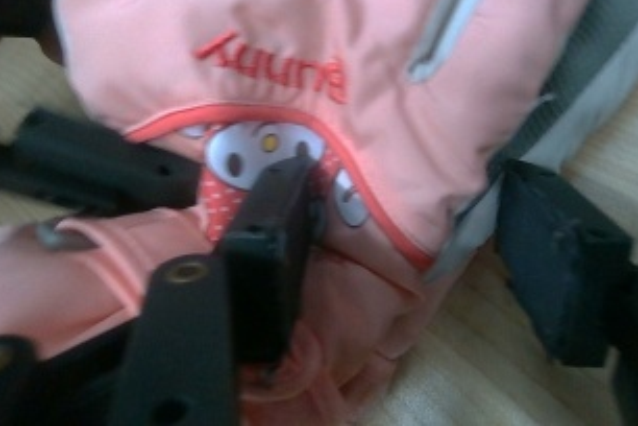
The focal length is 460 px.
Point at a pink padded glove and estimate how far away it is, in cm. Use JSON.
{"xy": [347, 44], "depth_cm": 8.9}
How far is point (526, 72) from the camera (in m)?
0.08
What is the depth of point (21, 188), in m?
0.09
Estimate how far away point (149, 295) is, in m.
0.06
